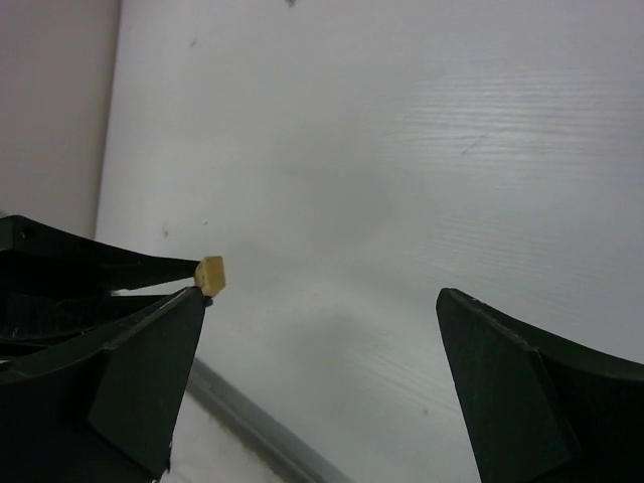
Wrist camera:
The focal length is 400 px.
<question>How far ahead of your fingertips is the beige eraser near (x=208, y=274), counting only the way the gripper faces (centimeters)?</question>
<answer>7.4 centimeters</answer>
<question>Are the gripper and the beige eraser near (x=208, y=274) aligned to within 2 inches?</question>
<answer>no</answer>
